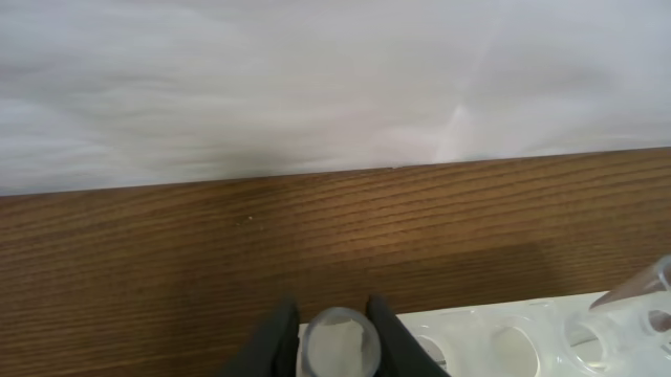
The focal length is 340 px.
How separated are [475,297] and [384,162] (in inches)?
4.81

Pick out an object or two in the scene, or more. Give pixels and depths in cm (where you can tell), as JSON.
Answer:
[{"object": "rack", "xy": [503, 330]}, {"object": "tilted tube", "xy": [640, 285]}, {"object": "test tube", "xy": [338, 346]}, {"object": "white wall", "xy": [314, 85], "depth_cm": 21.2}]

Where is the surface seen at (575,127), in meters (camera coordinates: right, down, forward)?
(0.203, -0.051, 0.278)

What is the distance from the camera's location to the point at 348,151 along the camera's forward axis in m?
0.264

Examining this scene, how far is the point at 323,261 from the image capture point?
0.747ft

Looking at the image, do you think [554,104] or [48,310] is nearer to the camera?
[48,310]

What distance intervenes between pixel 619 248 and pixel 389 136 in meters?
0.184

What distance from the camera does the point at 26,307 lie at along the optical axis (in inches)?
7.96

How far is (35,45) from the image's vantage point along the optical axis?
6.65 inches

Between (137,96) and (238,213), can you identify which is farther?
(238,213)

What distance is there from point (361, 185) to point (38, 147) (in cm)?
22.4

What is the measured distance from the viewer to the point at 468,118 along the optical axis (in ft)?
0.834

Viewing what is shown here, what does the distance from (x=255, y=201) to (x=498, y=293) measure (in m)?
0.179

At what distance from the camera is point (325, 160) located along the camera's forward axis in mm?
269

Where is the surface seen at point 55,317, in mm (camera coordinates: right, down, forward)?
(-162, 76, 199)

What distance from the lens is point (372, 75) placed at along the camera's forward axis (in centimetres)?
21.2

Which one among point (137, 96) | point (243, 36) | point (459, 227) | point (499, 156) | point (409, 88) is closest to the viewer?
point (243, 36)

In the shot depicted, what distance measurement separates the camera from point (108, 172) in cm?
24.8
